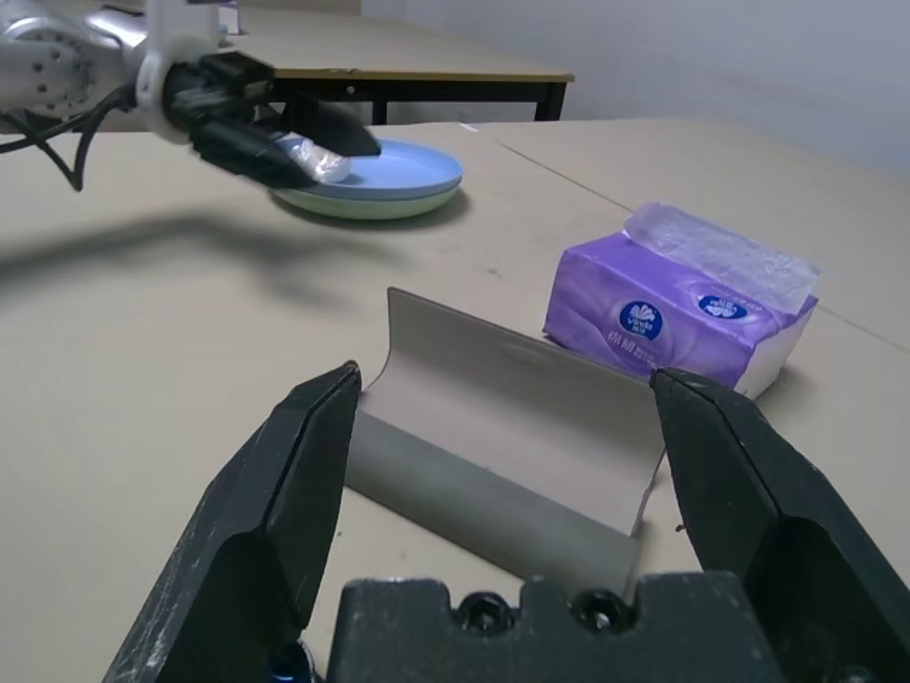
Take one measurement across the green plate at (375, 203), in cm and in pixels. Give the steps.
Real span: about 13.0 cm
Edges: (296, 206), (446, 202)
Span in pixels = sqrt((446 - 296)^2 + (206 - 202)^2) = 150 px
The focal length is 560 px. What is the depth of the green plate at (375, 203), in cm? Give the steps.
Distance from the camera = focal length * real span / span in pixels = 560 * 13.0 / 150 = 48.5 cm
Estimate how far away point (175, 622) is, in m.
0.064
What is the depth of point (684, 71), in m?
1.429
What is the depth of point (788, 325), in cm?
28.6
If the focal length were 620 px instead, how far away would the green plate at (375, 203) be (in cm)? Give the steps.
Distance from the camera = focal length * real span / span in pixels = 620 * 13.0 / 150 = 53.7 cm
